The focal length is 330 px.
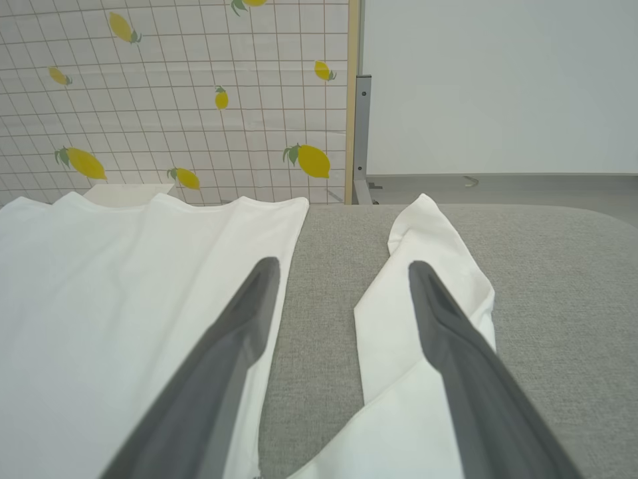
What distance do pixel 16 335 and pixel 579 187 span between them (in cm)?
143.3

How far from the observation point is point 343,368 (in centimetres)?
19.7

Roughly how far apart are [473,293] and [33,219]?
440mm

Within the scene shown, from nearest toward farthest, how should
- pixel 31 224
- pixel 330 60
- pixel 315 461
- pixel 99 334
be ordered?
pixel 315 461 < pixel 99 334 < pixel 31 224 < pixel 330 60

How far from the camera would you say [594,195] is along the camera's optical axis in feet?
3.425

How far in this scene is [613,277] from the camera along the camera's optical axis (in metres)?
0.263

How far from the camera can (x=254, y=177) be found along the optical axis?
872mm

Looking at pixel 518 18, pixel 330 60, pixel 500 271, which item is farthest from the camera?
pixel 518 18

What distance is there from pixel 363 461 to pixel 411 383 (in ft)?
0.161

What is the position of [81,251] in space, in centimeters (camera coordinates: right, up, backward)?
(-21.4, -1.1, -30.0)

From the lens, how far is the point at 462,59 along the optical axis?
84.2 centimetres

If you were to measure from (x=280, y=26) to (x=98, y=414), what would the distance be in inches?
28.34

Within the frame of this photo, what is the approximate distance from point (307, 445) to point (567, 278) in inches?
9.60

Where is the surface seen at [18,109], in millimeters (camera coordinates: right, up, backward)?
(-716, 311, -779)

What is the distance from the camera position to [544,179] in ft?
3.705

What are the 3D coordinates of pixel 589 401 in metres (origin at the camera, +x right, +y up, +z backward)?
(0.155, -0.093, -0.177)

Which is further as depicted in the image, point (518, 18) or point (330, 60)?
point (518, 18)

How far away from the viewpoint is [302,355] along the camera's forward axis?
8.05 inches

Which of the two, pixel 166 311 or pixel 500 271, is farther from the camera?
pixel 500 271

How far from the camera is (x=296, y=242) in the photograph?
30.4 centimetres

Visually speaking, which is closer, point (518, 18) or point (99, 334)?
point (99, 334)

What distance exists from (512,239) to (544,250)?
0.029 metres

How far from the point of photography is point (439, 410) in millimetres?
174
